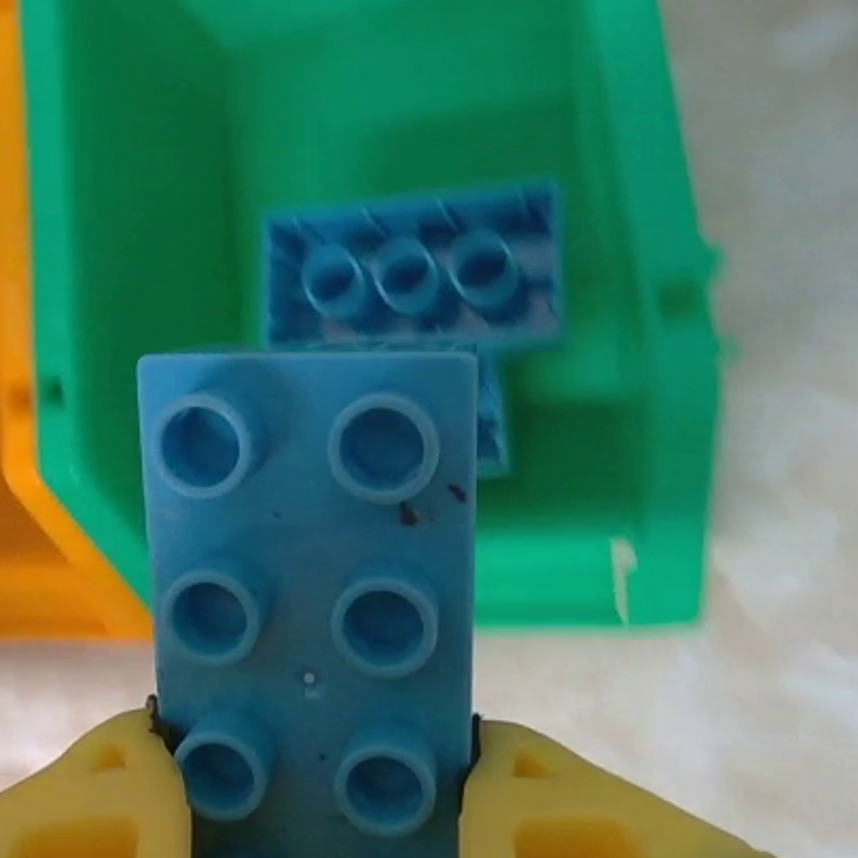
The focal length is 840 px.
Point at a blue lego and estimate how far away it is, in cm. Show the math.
Position in the image: (312, 475)
Edge pixels: (157, 656), (471, 656)
Size in the image = 471 - 157 = 314 px
True size: about 3.0 cm
Distance = focal length * true size / size in the image = 840 * 3.0 / 314 = 8.0 cm
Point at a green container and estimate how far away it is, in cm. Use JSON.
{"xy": [219, 83], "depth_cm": 23.7}
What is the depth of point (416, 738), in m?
0.080
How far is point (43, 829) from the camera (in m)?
0.067
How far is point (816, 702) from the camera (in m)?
0.183
